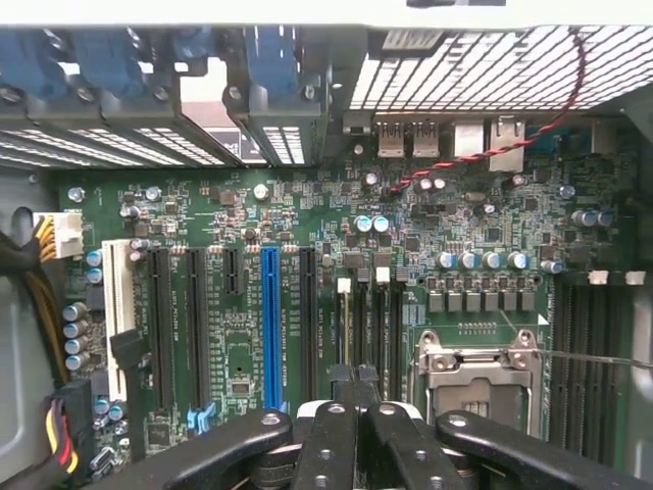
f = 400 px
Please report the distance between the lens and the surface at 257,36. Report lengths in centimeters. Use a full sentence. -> The surface at 257,36 appears at a camera distance of 9.1 cm.
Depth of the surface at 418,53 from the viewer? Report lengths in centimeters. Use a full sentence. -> In this image, the depth of the surface at 418,53 is roughly 9.2 cm.
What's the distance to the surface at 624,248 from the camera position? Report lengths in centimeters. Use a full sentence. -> The camera sees the surface at 624,248 at a depth of 22.8 cm.
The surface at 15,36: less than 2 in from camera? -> No.
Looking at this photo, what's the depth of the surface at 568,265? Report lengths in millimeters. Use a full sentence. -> The surface at 568,265 appears at a camera distance of 227 mm.
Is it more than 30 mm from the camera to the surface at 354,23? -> Yes.
